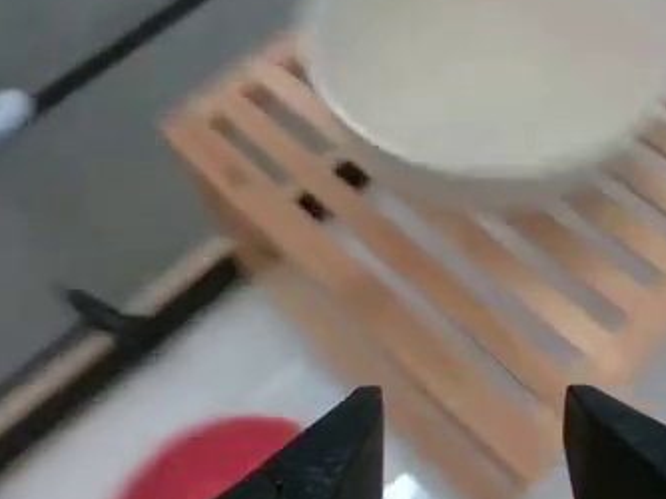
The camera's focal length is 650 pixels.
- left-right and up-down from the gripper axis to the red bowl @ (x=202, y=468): left 136 mm; down 163 mm
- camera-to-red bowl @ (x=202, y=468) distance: 377 mm
